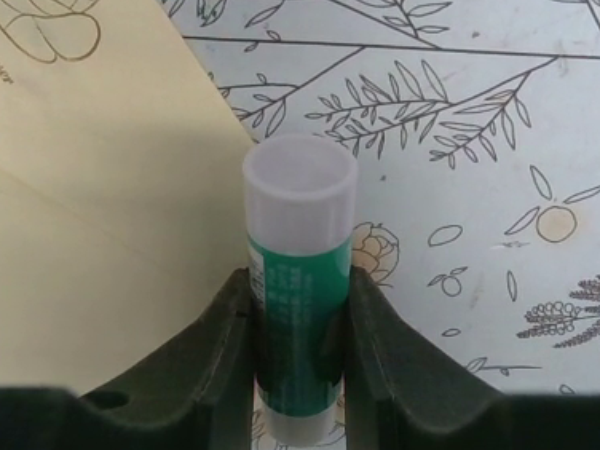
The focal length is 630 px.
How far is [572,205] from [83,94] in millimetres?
112

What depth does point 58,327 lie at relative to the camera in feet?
0.534

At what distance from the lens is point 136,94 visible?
0.135m

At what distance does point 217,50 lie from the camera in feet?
0.429

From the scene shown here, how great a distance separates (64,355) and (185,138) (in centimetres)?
7.0

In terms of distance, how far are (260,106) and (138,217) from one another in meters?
0.040

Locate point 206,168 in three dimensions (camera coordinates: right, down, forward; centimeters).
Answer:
(-2.1, -1.3, 14.2)

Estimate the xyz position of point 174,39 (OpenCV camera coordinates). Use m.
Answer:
(-0.026, -0.039, 0.130)

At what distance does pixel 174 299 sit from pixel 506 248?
0.267 feet

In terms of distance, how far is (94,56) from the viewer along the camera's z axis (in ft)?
0.434

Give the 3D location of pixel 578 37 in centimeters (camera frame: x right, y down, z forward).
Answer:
(5.7, -3.9, 12.6)

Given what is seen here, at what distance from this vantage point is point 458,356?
0.528 ft

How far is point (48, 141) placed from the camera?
0.141 m

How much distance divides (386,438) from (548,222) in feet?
0.289

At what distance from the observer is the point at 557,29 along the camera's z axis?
0.412ft

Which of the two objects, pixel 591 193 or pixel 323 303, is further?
pixel 591 193

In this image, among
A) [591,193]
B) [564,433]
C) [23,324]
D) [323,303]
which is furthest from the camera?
[23,324]

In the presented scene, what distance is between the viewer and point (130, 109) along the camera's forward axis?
0.137 metres

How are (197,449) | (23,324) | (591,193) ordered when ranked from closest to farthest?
(197,449) < (591,193) < (23,324)

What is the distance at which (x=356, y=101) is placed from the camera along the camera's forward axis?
0.134 metres

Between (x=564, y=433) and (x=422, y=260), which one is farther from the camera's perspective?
(x=422, y=260)

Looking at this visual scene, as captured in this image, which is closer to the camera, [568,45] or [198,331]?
[198,331]
